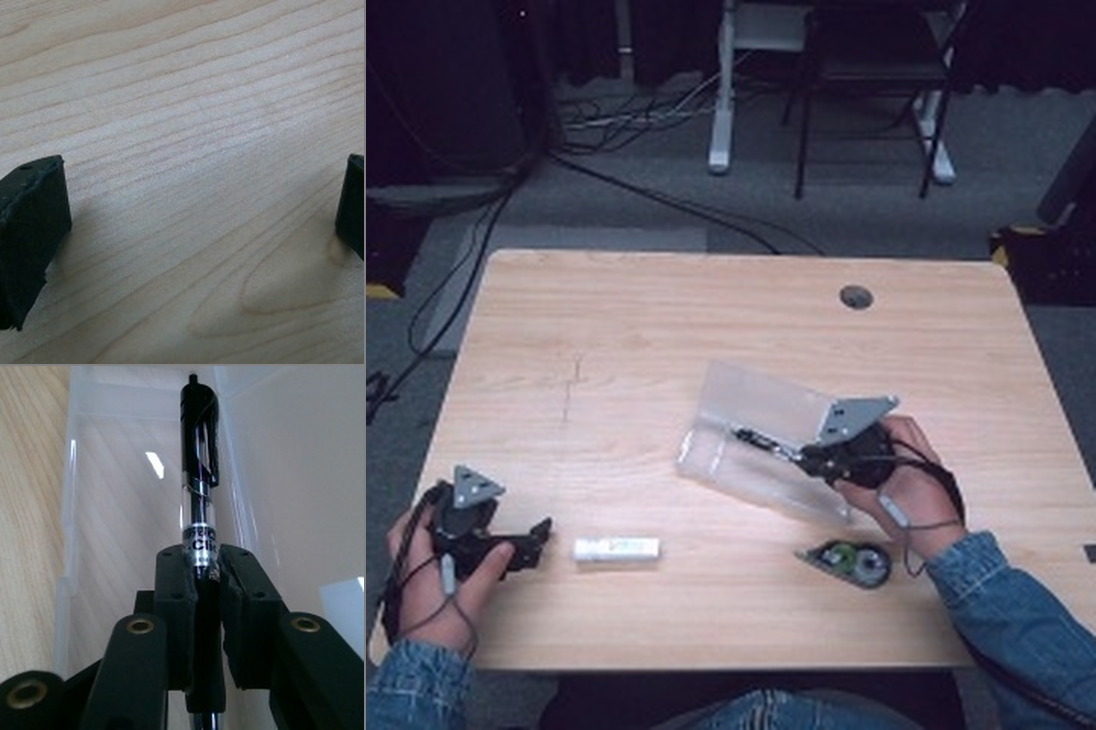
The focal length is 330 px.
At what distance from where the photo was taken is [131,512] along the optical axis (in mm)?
152

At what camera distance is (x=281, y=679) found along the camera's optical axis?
0.070m

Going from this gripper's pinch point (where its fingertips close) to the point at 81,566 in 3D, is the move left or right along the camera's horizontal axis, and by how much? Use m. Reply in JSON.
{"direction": "left", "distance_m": 0.048}

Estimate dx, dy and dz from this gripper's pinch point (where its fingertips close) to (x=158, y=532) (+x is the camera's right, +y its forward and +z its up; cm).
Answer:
(-1.7, 3.8, 1.6)

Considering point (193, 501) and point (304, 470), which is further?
point (304, 470)

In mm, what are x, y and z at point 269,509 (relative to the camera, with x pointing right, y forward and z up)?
(44, 168, 20)

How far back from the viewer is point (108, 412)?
0.172 m

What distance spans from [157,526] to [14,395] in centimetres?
10.1

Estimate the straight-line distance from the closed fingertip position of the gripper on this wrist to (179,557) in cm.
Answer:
1.8

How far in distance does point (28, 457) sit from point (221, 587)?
0.381ft

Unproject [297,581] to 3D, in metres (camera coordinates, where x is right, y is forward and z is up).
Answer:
(0.054, 0.155, -0.016)

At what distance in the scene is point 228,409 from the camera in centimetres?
18.8

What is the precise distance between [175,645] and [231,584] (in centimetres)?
2.1

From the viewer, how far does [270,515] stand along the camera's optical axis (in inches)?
6.56

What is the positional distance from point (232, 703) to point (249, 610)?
0.167 feet

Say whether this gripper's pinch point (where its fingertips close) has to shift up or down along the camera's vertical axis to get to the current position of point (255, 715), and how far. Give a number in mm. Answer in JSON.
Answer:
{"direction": "down", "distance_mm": 49}

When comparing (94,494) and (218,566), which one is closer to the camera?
(218,566)

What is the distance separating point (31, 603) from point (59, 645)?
0.067ft

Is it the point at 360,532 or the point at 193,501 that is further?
the point at 360,532

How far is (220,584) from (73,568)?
70mm

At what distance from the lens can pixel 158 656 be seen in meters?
0.061

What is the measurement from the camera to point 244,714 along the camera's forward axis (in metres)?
0.109

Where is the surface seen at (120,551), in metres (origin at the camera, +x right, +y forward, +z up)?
(-0.027, 0.143, -0.002)

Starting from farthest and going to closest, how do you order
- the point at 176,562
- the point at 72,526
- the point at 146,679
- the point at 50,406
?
the point at 50,406 → the point at 72,526 → the point at 176,562 → the point at 146,679

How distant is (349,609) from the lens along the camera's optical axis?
156 millimetres

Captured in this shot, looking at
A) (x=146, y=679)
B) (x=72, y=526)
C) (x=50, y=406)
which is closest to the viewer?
(x=146, y=679)

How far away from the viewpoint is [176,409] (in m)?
0.183
